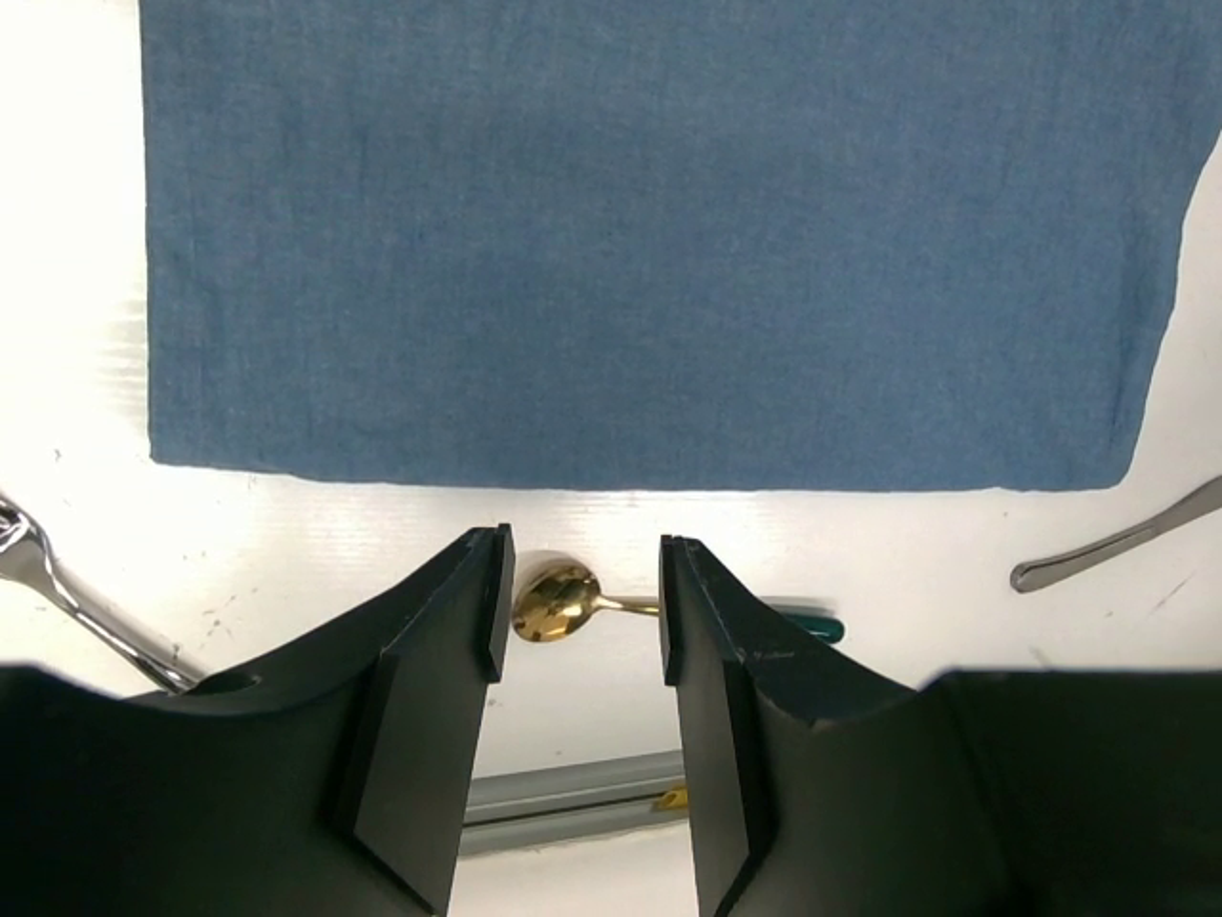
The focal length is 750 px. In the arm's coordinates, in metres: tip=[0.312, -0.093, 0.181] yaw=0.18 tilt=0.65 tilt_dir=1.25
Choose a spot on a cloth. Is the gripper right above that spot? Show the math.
Cloth: pixel (527, 243)
Going straight down, the gripper lands at: (458, 382)
Offset right in the image: about 0.030 m
Offset up in the image: about 0.052 m
Image right, in the arm's axes = (cos(yaw), sin(yaw)) = (cos(0.18), sin(0.18)) = (0.984, 0.179)
Image up, in the arm's axes = (-sin(yaw), cos(yaw)) = (-0.179, 0.984)
Move = offset right * image right + offset up * image up = 0.030 * (0.984, 0.179) + 0.052 * (-0.179, 0.984) = (0.020, 0.057) m
Target = tip + move = (0.312, -0.093) + (0.020, 0.057) = (0.332, -0.036) m
Length of the move = sqrt(0.020^2 + 0.057^2) = 0.060 m
Lined up (within 0.02 m)? 0.060 >= 0.02, so no
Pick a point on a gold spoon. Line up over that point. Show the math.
Gold spoon: pixel (562, 597)
Going straight down, the gripper lands at: (458, 382)
Offset right in the image: about 0.041 m
Offset up in the image: about -0.101 m
Image right, in the arm's axes = (cos(yaw), sin(yaw)) = (cos(0.18), sin(0.18)) = (0.984, 0.179)
Image up, in the arm's axes = (-sin(yaw), cos(yaw)) = (-0.179, 0.984)
Move = offset right * image right + offset up * image up = 0.041 * (0.984, 0.179) + (-0.101) * (-0.179, 0.984) = (0.058, -0.092) m
Target = tip + move = (0.312, -0.093) + (0.058, -0.092) = (0.370, -0.185) m
Length of the move = sqrt(0.058^2 + (-0.092)^2) = 0.109 m
Lined up before the move (within 0.02 m)? 0.109 >= 0.02, so no
